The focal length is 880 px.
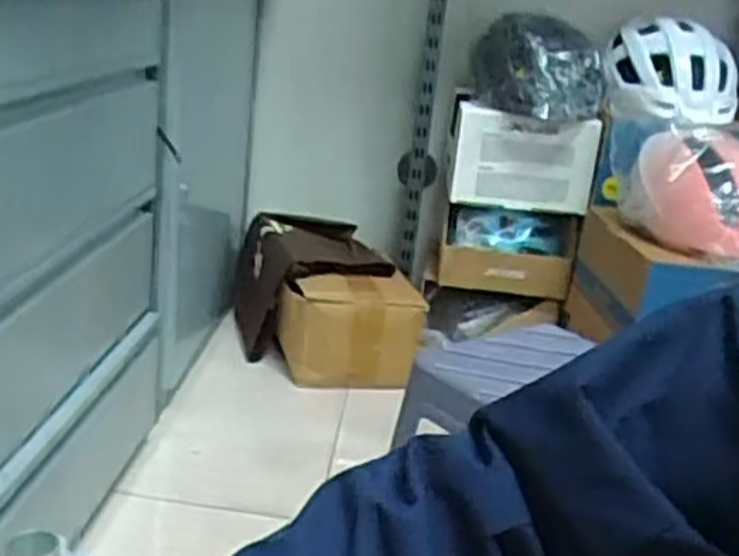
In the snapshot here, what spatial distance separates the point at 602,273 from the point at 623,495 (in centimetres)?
101.2

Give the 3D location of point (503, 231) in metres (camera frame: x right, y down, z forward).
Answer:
(0.219, -0.076, 1.448)

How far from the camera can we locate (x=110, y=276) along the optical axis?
111.1cm

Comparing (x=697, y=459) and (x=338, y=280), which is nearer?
(x=697, y=459)

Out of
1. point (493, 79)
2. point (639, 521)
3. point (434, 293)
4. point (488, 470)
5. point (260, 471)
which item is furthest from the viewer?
point (434, 293)

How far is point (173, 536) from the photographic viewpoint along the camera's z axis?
1.084m

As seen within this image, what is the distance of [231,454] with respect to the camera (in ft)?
4.077

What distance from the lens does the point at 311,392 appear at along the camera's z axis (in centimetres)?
147.8

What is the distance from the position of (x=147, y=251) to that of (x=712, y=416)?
944 mm

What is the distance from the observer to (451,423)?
96.5cm

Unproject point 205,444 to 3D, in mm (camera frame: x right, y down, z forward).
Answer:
(-233, 237, 1248)

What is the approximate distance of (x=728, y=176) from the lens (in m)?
1.140

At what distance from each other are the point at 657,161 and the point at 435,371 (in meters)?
0.458

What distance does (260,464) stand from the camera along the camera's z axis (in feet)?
4.078

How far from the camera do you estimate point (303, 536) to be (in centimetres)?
33.5

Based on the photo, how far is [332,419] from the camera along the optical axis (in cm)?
142.2

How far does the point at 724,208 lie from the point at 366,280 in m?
0.586

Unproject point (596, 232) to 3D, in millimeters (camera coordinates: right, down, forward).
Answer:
(324, -64, 1270)

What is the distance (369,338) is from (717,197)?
57.9 cm

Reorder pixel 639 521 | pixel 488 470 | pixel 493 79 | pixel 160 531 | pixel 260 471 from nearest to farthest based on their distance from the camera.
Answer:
pixel 639 521, pixel 488 470, pixel 160 531, pixel 260 471, pixel 493 79

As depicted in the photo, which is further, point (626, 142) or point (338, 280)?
point (338, 280)

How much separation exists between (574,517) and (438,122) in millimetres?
1393
